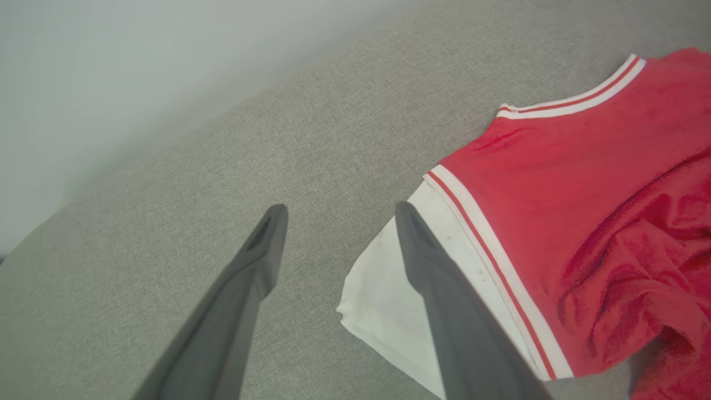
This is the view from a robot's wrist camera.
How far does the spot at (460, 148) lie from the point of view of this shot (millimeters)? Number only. 232
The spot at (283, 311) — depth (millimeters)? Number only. 209
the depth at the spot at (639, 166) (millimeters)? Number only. 192
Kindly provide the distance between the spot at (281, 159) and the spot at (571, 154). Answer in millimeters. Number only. 249
